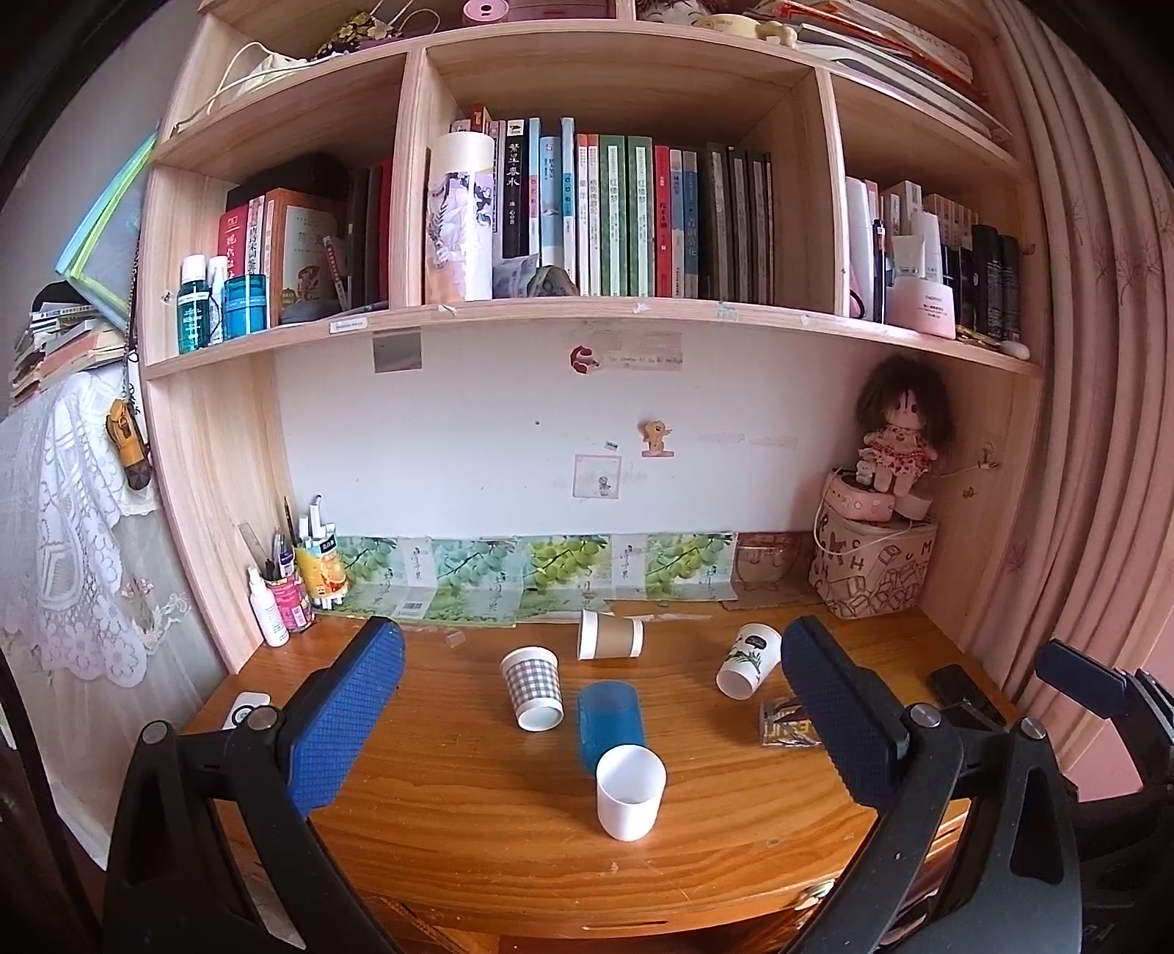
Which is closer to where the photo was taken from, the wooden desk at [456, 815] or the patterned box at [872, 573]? the wooden desk
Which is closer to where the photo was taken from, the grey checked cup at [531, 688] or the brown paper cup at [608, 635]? the grey checked cup
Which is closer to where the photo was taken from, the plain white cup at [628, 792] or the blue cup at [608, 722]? the plain white cup
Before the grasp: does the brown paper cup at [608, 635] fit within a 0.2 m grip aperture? yes
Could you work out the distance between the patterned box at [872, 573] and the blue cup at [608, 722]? Roughly 0.484 m in a straight line.
